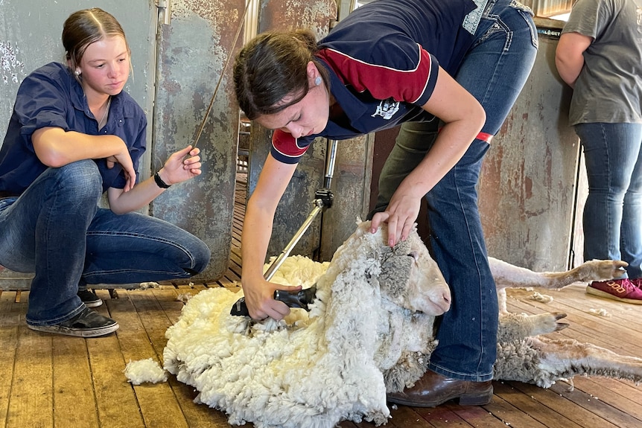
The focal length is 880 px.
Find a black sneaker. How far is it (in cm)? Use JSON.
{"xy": [81, 325], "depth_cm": 254.5}
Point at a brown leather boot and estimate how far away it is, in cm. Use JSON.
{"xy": [443, 391], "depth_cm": 220.1}
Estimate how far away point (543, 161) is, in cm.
371.7
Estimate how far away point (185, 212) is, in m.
3.241
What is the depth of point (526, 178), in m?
3.692
